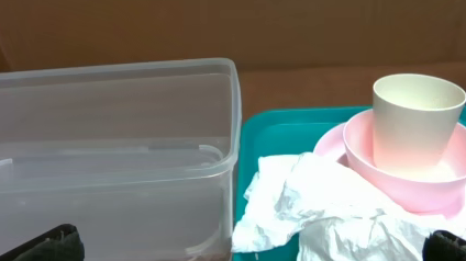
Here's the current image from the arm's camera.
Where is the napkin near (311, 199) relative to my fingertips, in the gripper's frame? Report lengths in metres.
Right by 0.044 metres, down by 0.106 metres, forward by 0.151 metres.
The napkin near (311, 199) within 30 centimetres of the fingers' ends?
Yes.
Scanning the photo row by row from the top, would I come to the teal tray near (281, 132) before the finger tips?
Yes.
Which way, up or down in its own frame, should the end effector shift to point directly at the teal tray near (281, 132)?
Down.
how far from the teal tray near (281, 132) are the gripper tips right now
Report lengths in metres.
~0.342 metres.
